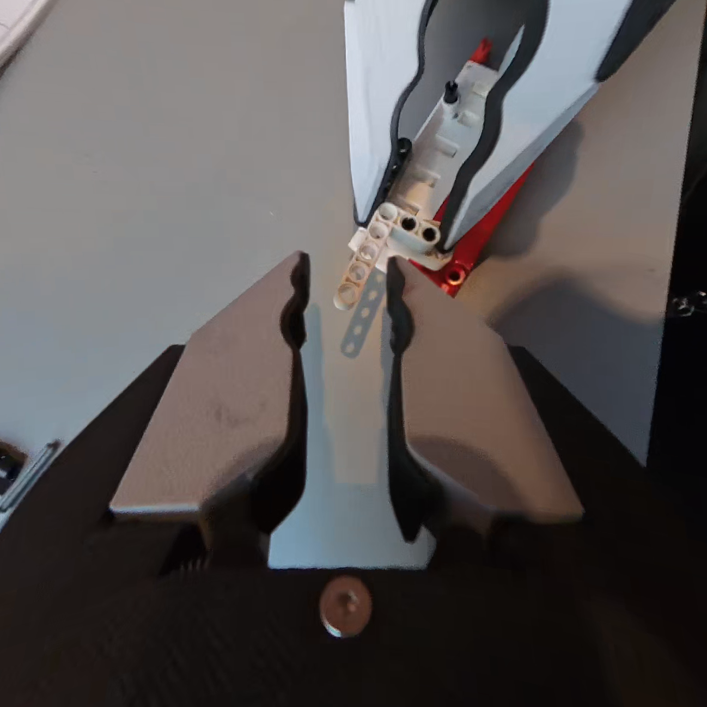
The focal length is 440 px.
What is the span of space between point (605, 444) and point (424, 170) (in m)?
0.141

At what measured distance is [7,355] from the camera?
198mm

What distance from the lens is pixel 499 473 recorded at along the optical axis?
0.072m

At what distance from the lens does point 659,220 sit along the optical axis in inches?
7.12

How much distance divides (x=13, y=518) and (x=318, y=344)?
13.1 cm

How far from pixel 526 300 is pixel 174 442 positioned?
0.154 meters

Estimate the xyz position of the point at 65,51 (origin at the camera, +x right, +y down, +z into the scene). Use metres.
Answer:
(-0.147, -0.156, 0.206)

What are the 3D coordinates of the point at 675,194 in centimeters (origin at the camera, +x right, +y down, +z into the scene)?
(13.8, -6.9, 18.1)

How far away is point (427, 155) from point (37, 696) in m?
0.190

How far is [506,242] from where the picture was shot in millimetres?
185

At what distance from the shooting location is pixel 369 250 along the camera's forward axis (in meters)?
0.145

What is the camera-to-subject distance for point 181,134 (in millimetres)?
199

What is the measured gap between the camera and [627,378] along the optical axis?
0.587 ft

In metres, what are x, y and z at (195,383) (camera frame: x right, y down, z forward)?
(-0.030, 0.005, 0.086)

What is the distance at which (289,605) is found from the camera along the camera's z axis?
54mm

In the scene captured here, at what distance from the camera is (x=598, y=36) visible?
0.106 metres
